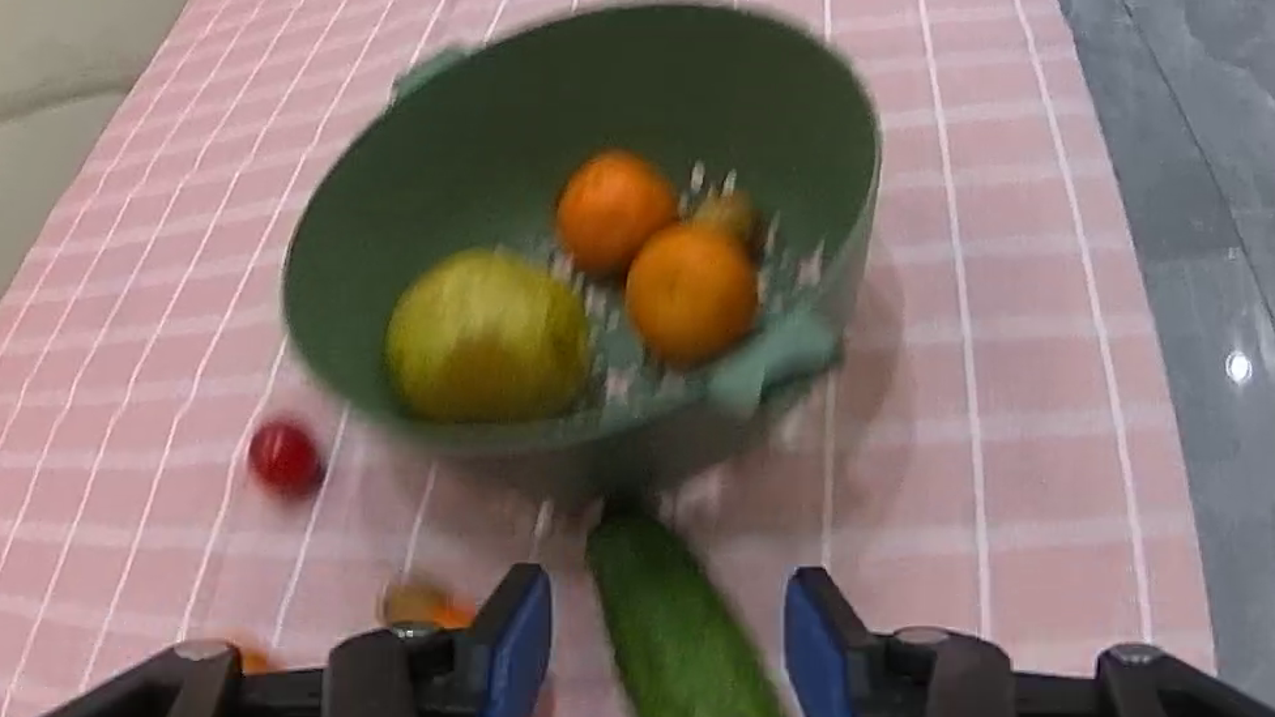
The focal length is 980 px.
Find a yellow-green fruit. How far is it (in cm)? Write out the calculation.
Position in the image: (486, 334)
Endpoints: (384, 338), (590, 334)
Span in the image = sqrt((590 - 384)^2 + (338 - 334)^2) = 206 px
Actual span ≈ 6.9 cm
Distance from the camera = focal length * actual span / span in the image = 980 * 6.9 / 206 = 32.8 cm
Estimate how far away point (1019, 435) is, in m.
0.29
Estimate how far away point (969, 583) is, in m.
0.27
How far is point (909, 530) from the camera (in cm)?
28.3
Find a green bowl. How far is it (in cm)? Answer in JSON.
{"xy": [474, 133], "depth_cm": 36.8}
